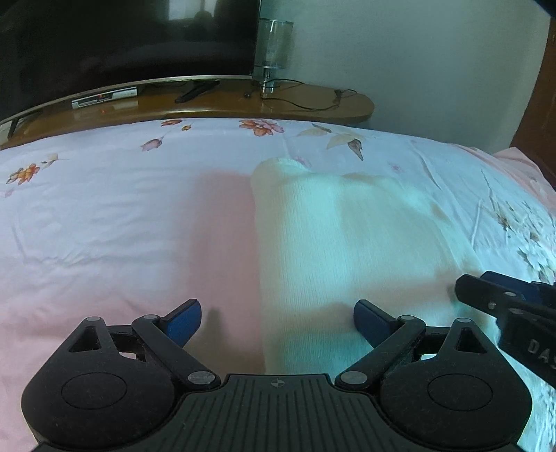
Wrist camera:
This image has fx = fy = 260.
Okay, point (82,84) versus the pink floral bed sheet at (104,226): which one's closer to the camera? -> The pink floral bed sheet at (104,226).
Need the closer of the white knitted garment at (348,243) and point (231,102) to the camera. -> The white knitted garment at (348,243).
Which object has the greater depth, point (354,47) or point (418,233)? -> Point (354,47).
Calculate the distance from the pink floral bed sheet at (104,226) to the white knitted garment at (348,243). -> Approximately 8.6 inches.
is the camera less than 31 inches away from point (380,94) -> No.
Work out how far point (368,32) is from the camera's viewpoint. -> Approximately 31.2 inches.
